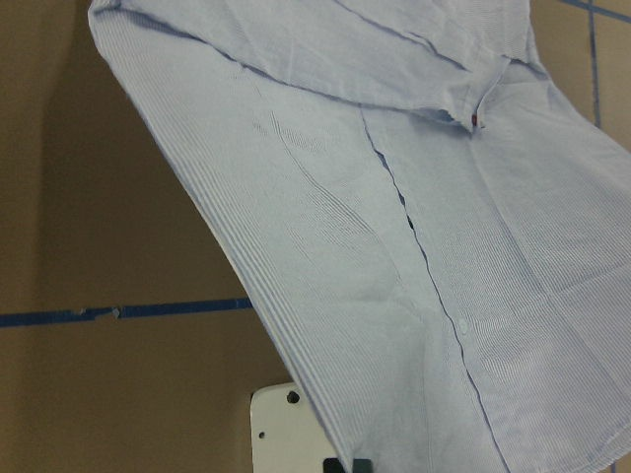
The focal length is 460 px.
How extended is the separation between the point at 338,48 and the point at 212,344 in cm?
28.1

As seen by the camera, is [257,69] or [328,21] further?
[328,21]

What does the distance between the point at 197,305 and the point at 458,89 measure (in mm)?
334

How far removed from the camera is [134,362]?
1.255ft

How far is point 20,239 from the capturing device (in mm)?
356

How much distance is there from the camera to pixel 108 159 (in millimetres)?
385

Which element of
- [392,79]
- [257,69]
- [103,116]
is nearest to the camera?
[257,69]

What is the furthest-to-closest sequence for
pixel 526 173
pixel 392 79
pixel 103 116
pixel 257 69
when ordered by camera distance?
pixel 526 173
pixel 392 79
pixel 103 116
pixel 257 69

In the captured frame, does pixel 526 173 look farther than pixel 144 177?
Yes

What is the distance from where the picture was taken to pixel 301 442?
0.411 meters

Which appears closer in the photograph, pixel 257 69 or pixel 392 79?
pixel 257 69

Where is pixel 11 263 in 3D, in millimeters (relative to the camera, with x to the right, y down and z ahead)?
(-235, 19, 353)

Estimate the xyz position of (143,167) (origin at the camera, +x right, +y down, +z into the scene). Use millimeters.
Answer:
(-149, -62, 396)

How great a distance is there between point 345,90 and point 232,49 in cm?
10.4

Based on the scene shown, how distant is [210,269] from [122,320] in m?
0.084

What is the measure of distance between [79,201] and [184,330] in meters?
0.138

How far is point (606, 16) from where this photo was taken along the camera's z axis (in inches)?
26.85

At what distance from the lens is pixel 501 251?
0.404 meters

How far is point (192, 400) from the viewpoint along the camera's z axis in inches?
15.72

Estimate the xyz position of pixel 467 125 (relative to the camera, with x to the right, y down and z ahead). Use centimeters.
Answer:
(15.6, -11.7, 47.1)

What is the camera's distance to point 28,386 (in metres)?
0.351

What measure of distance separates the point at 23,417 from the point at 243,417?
0.173 meters

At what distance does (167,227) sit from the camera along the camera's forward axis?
40.2 centimetres
